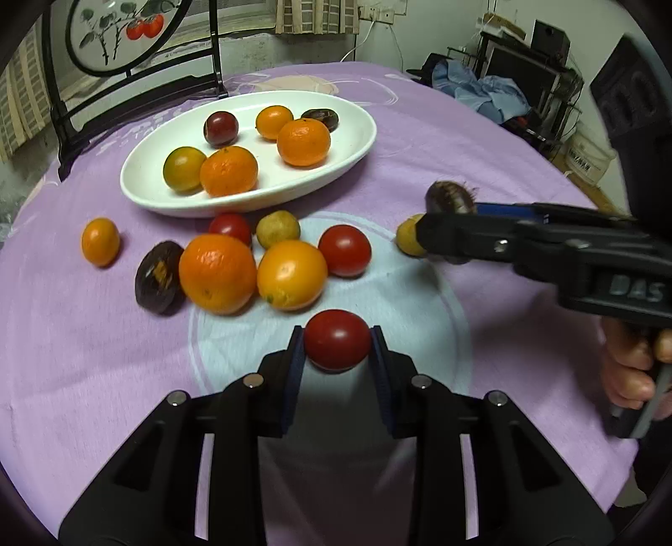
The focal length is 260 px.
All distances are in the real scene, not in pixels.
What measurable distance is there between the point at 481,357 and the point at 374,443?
0.077 m

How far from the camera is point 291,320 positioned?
5.34 inches

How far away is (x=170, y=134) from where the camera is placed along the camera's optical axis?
0.233 metres

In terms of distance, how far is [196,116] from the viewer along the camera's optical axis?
0.256 metres

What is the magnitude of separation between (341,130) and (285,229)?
0.553 feet

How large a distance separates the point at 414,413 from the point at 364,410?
0.049 meters

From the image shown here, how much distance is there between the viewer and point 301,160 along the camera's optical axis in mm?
196

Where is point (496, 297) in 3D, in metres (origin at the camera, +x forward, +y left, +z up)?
(0.149, -0.108, -0.021)

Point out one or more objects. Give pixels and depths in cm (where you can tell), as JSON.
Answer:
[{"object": "purple tablecloth", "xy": [420, 139], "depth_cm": 27.3}, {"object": "white dish", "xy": [360, 139]}, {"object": "yellow-orange fruit", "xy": [291, 274], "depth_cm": 12.0}, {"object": "red cherry tomato", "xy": [337, 340], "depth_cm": 10.5}]

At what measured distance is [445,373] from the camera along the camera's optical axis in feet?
0.395

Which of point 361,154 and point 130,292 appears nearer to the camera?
point 130,292

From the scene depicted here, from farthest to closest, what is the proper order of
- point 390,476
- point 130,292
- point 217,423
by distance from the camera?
point 130,292 > point 390,476 > point 217,423

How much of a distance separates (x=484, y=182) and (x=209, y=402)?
11.33 inches

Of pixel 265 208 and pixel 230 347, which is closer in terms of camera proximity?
pixel 230 347

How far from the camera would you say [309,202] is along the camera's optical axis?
0.192 m

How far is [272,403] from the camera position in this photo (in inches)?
2.76

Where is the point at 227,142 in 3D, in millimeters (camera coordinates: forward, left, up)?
(235, 115, 132)

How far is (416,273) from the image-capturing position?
0.159 metres
